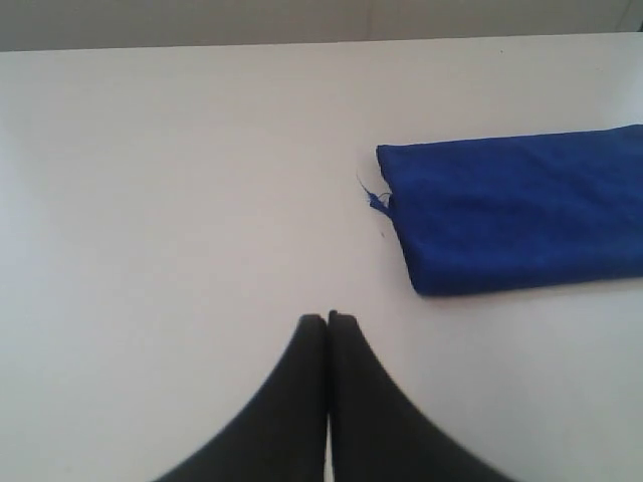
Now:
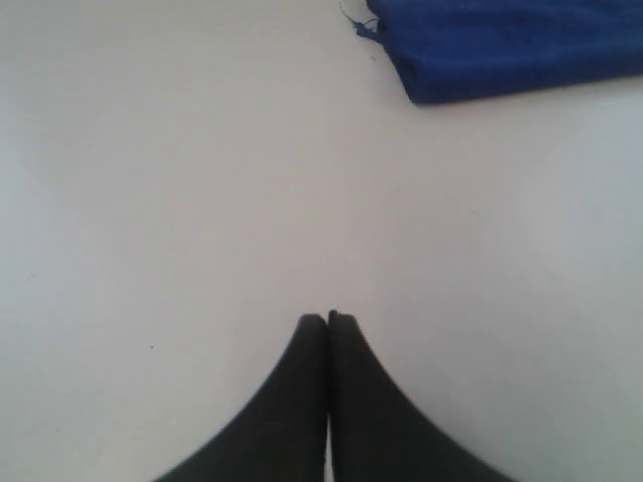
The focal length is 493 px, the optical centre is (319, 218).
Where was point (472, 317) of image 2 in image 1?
out of view
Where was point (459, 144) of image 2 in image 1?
[455, 343]
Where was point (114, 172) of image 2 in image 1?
[145, 353]
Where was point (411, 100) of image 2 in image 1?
[415, 289]
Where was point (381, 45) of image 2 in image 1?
[390, 221]
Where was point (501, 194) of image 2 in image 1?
[490, 407]
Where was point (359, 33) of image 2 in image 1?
[371, 204]
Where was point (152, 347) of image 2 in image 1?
out of view
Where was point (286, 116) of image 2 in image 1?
[302, 297]
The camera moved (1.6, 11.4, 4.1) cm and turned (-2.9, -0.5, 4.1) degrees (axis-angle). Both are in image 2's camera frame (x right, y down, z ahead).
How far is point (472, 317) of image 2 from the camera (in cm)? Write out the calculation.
Match in image 1: out of view, so can't triangulate
Depth by eye ≈ 23.9 cm
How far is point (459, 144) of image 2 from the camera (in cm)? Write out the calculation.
Match in image 1: (455, 343)
Lens distortion: small
With the camera's turn undone = (455, 343) rotated by (2.9, 0.5, -4.1) degrees = (466, 307)
Disparity in y = 307 - 144 = 163 px
Pixels from centre = 307 - 218 = 89 px
Depth = (focal length · move down - pixels from centre · move ahead) / disparity = (493 · 11.4 - 89 · 4.1) / 163 = (5620.2 - 364.9) / 163 = 5255.3 / 163 = 32.2 cm
